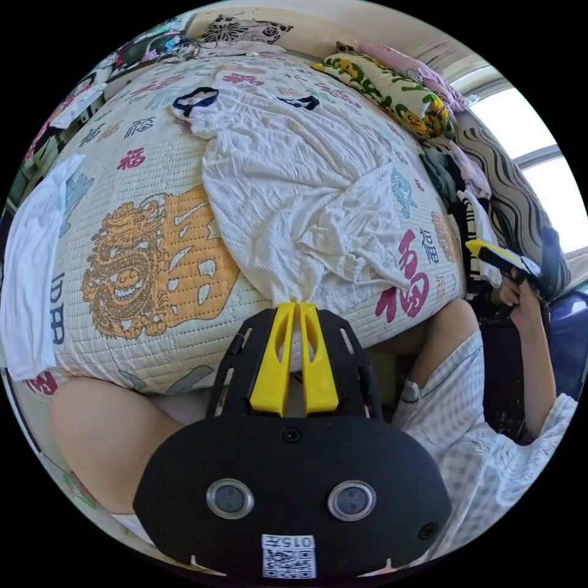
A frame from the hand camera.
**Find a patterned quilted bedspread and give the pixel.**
<153, 263>

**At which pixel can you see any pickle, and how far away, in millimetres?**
The camera can't see the pickle from here.

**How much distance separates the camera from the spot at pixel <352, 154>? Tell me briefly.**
269mm from the camera.

